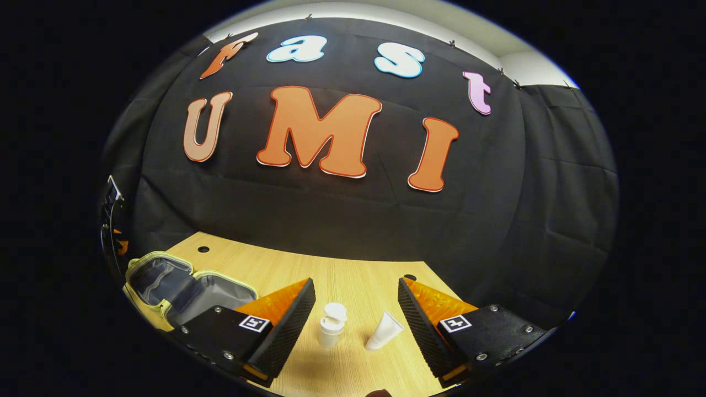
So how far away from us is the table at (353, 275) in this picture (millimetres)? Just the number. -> 601
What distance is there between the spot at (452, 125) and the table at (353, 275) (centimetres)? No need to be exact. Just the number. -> 74
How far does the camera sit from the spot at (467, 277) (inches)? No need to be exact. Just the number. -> 33
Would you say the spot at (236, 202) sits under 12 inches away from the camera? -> No.
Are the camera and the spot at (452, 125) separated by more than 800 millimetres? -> No.
